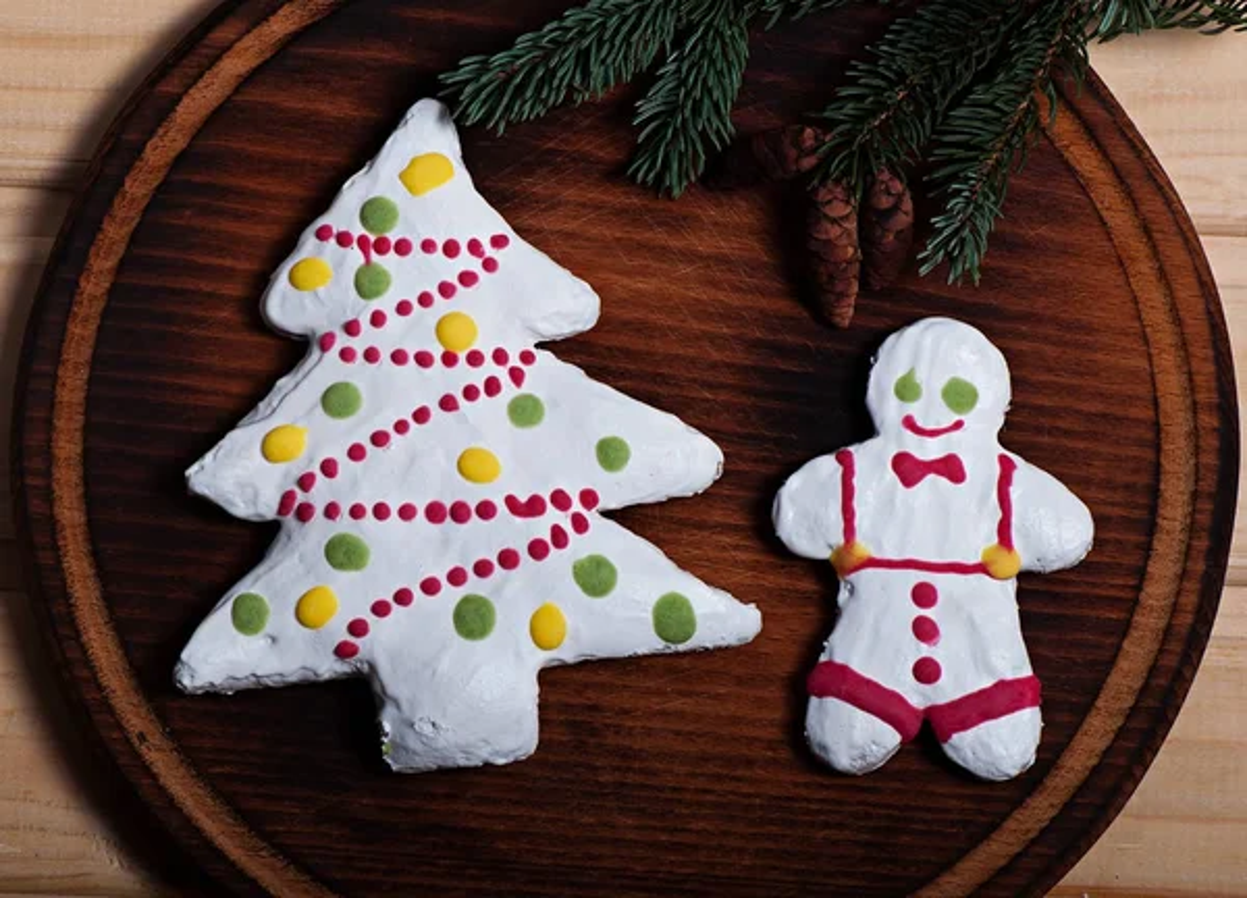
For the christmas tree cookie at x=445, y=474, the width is 148 mm.
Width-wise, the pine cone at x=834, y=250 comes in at 11 mm.
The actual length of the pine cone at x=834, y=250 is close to 34 mm.
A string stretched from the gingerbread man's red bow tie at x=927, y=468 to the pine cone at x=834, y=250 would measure 56 mm.
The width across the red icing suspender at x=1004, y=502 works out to 3 mm.
